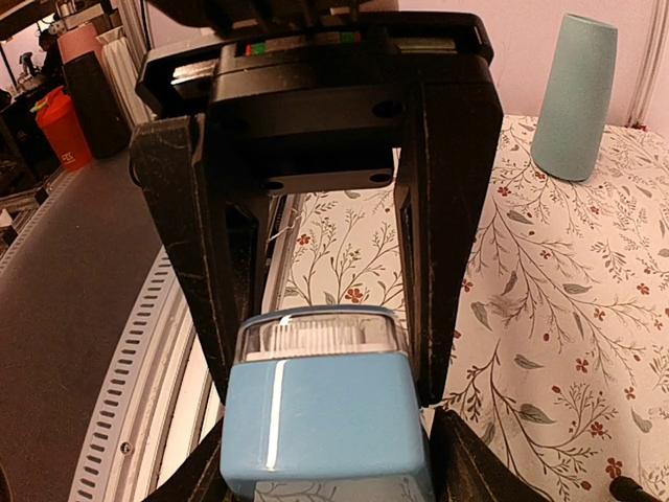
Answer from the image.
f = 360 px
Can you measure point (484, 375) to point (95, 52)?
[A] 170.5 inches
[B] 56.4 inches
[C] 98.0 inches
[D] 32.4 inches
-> D
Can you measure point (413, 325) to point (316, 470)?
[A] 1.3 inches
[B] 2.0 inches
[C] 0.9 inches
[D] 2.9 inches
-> B
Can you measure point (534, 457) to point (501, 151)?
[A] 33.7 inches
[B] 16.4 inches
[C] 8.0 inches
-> B
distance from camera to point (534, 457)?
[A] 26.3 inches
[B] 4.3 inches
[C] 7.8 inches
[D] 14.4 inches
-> C
